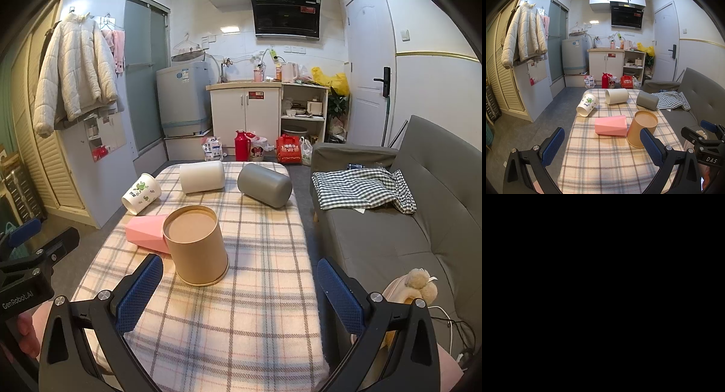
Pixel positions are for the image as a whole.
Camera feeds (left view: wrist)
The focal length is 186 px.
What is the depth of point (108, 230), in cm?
109.3
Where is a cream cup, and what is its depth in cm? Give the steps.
Location: (203, 176)
Edge pixels: (179, 180), (224, 174)
Span in the image = sqrt((224 - 179)^2 + (180 - 174)^2) = 45 px
Real span: about 10.5 cm
Distance from the camera = focal length * real span / span in the image = 186 * 10.5 / 45 = 43.4 cm
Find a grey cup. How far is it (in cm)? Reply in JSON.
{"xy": [264, 184], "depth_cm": 37.0}
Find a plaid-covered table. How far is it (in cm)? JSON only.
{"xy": [265, 302], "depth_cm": 22.3}
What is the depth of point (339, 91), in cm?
149.6
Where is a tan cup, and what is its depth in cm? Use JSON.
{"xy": [196, 245], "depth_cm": 20.7}
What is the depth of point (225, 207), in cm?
40.2
